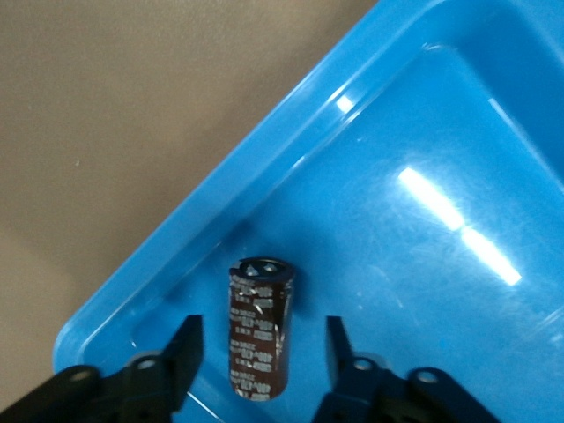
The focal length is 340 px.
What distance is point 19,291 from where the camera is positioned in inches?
7.19

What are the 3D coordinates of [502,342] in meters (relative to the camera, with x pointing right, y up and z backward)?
(0.110, -0.064, -0.171)

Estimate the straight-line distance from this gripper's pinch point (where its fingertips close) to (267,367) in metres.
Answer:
0.014

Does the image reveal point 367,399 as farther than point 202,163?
No

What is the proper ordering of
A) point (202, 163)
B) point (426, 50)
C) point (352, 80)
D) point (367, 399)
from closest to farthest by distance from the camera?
point (367, 399) < point (352, 80) < point (426, 50) < point (202, 163)

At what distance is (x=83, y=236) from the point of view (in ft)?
0.565

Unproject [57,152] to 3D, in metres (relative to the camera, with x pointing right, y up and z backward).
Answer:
(-0.109, 0.030, -0.162)

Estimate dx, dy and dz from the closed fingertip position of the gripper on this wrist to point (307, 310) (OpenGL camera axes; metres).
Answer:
(0.022, 0.014, -0.008)

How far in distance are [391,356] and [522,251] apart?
8.1 centimetres

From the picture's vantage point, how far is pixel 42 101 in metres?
0.157

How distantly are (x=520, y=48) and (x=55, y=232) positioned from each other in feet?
0.720

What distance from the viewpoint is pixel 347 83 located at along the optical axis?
11.8cm

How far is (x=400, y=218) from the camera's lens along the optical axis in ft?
0.517

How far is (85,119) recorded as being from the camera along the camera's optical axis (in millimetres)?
158

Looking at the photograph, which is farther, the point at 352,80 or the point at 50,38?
the point at 50,38

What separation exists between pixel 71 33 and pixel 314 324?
0.176m

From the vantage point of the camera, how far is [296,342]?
17.8cm

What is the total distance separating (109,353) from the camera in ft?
0.553

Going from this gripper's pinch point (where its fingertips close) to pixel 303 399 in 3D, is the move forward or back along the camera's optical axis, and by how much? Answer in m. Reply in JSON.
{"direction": "forward", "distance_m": 0.022}

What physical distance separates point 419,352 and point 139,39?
0.656ft

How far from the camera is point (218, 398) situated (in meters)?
0.187

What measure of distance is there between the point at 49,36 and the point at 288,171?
0.121 meters

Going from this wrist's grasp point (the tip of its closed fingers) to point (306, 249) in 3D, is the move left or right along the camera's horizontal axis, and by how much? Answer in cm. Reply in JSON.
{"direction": "right", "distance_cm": 2.1}

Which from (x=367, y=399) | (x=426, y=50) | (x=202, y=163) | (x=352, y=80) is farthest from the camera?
(x=202, y=163)

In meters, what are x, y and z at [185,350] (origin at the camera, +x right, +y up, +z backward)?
(-0.039, -0.053, -0.133)

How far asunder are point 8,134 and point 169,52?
0.292 feet
